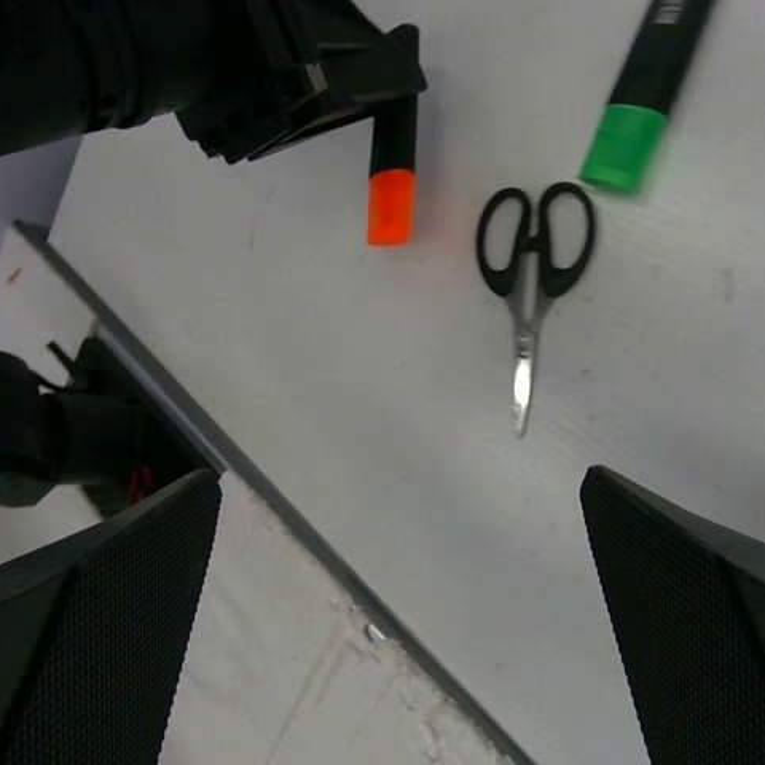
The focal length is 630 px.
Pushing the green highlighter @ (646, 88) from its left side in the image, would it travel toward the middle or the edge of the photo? the edge
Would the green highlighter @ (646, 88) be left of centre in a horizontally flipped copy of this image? yes
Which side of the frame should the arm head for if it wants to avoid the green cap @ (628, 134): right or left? left
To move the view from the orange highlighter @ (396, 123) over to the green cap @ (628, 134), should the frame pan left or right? right
